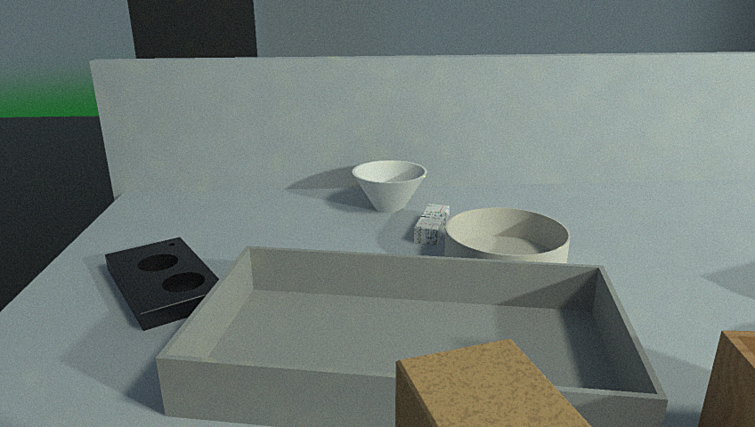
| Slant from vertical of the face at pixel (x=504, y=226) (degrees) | 1 |
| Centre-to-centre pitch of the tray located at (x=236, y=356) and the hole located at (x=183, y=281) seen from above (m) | 0.197 |
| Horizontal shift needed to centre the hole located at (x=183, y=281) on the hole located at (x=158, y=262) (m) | 0.048 |
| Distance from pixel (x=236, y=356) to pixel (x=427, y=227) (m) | 0.239 |
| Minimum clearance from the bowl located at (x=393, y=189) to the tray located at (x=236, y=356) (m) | 0.164 |
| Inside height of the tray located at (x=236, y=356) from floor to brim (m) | 0.038 |
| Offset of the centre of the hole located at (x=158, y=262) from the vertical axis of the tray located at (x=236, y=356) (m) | 0.242 |
